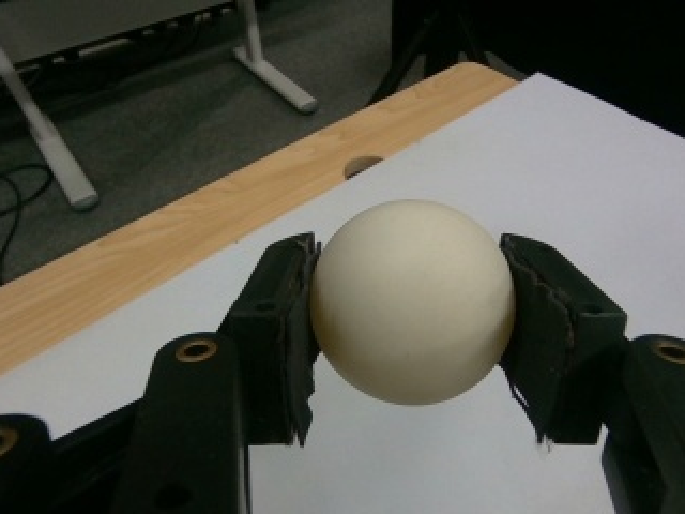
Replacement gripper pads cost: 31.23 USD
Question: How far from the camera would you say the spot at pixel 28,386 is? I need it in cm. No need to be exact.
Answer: 29

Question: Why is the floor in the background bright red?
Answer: The floor isn't red; it is a dull grey.

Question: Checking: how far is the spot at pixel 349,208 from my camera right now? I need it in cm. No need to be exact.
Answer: 38

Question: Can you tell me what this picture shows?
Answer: A black two-fingered gripper holds a round, off-white ball above a white sheet on a wooden table, with a grey floor and pale table legs behind.

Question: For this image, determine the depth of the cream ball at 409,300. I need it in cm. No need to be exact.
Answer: 8

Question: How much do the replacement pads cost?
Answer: 31.23 USD

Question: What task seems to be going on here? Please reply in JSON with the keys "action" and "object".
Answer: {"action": "gripping", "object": "round off-white ball"}

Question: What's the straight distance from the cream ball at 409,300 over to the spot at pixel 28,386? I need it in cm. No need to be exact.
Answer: 30

